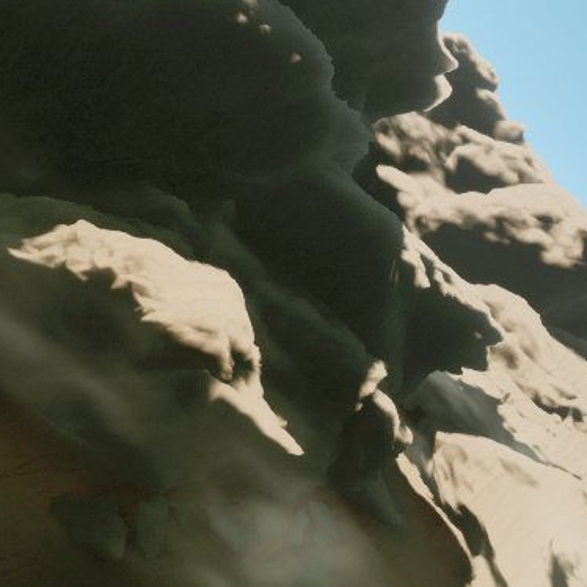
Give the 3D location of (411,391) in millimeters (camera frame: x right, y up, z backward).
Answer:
(11680, -9361, -48575)

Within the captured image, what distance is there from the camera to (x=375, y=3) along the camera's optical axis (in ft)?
161

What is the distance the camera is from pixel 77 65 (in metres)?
30.3

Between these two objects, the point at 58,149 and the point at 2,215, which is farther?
the point at 58,149

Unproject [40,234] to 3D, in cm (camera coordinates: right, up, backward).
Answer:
(-1049, 258, -2221)

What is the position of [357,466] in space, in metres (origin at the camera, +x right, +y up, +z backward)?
(4.58, -11.84, -35.48)

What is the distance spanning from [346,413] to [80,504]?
1613 cm

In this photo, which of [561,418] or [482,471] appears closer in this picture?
[482,471]

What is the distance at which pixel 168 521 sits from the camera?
27.7 meters

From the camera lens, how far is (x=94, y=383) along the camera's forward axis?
70.3 feet

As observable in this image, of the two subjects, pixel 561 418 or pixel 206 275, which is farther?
pixel 561 418

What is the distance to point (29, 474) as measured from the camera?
76.0 ft

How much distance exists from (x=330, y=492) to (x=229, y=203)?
2312cm

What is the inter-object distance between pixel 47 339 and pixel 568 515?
4710 cm

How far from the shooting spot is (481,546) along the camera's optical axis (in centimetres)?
4656

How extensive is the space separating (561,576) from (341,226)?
1305 inches

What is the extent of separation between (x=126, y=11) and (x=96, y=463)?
82.4 ft

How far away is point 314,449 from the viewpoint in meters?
30.0

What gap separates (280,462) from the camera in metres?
30.0

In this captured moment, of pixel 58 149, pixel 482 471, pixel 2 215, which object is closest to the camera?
pixel 2 215

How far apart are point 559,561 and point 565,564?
523 mm

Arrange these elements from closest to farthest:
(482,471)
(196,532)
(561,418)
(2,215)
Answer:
(2,215) → (196,532) → (482,471) → (561,418)

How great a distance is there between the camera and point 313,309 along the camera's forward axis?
119 ft
